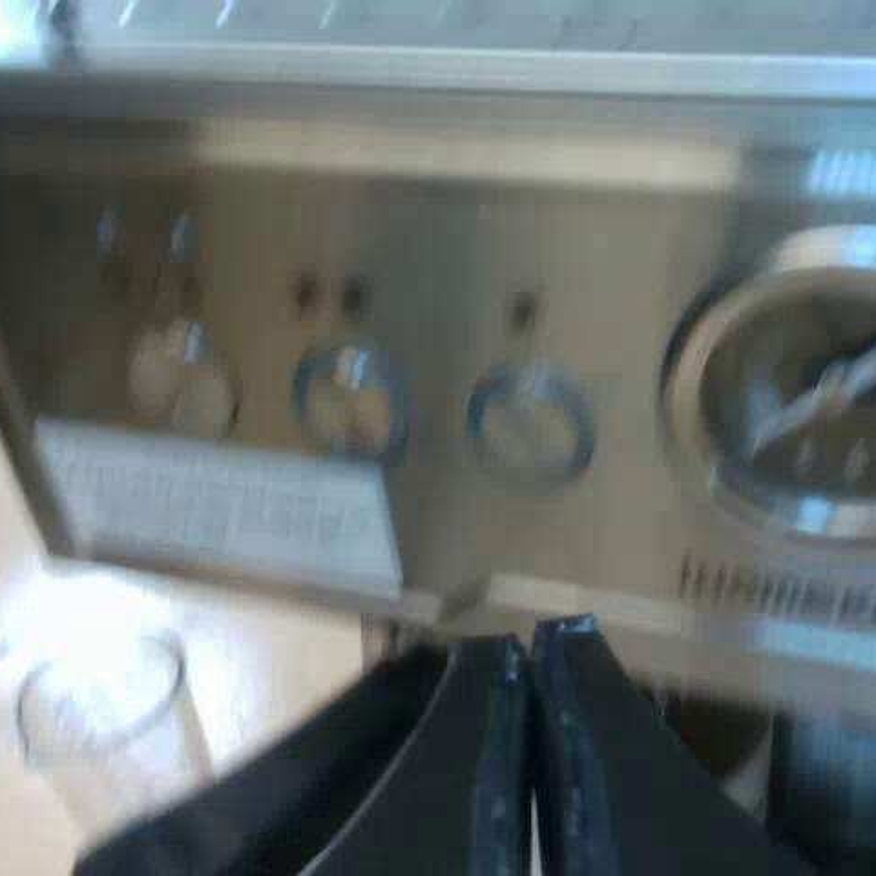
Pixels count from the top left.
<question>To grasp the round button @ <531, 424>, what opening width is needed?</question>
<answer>2.0 cm</answer>
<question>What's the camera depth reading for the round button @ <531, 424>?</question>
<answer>17.1 cm</answer>
